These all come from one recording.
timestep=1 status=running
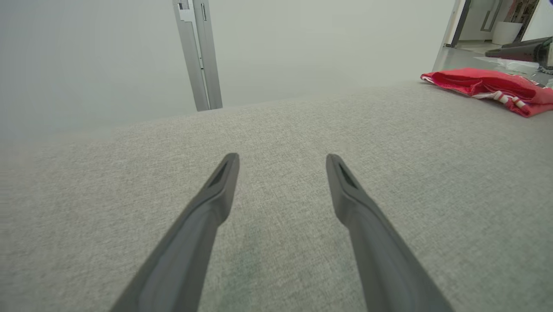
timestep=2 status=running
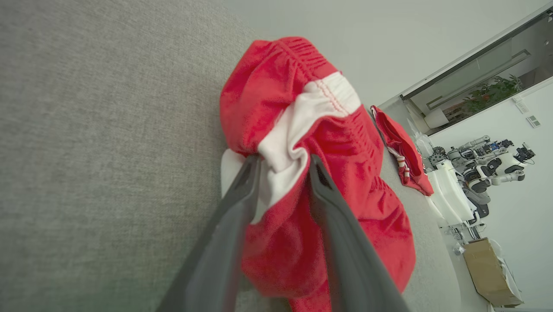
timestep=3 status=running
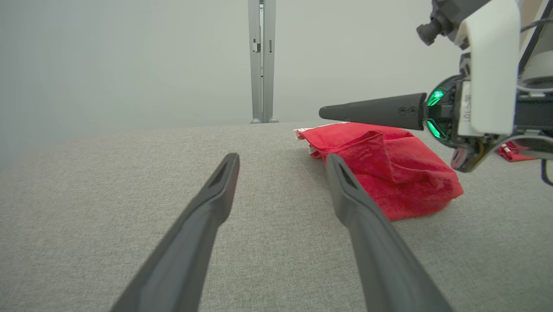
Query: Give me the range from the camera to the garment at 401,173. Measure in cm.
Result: Estimated at 23.3 cm.
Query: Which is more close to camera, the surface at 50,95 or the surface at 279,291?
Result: The surface at 279,291 is nearer the lens.
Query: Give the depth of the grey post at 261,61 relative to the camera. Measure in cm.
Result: About 67.9 cm.
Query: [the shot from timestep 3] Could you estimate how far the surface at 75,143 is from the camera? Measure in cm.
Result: Depth: 36.9 cm.
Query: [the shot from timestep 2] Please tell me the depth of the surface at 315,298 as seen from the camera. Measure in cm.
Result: Estimated at 10.1 cm.
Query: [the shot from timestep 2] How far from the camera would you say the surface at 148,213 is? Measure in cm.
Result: Around 9.4 cm.
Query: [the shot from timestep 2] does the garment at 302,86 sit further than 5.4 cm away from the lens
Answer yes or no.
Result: yes
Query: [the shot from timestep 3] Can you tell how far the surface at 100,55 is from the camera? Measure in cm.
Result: 58.1 cm from the camera.
